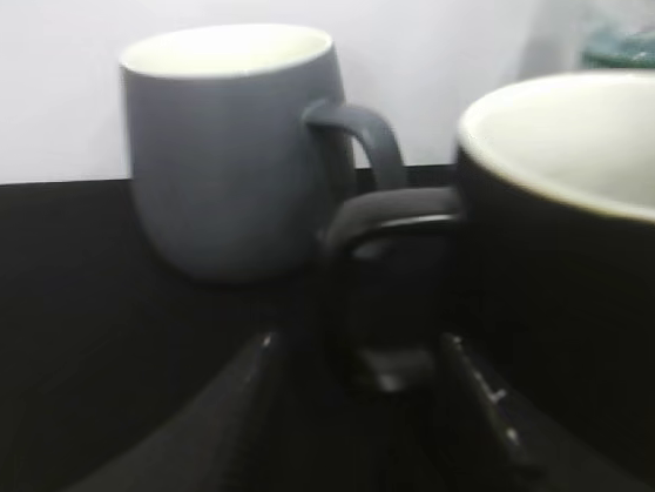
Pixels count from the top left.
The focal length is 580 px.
[INFO] est. distance the surface at column 132, row 127 to the surface at column 2, row 207: 12.3 cm
[INFO] the surface at column 247, row 48 distance from lens: 24.6 cm
[INFO] dist the surface at column 139, row 169 to the surface at column 247, row 48: 7.2 cm
[INFO] depth reading for the surface at column 150, row 396: 17.9 cm
[INFO] more distant of the surface at column 209, row 135 / the surface at column 2, row 207: the surface at column 2, row 207
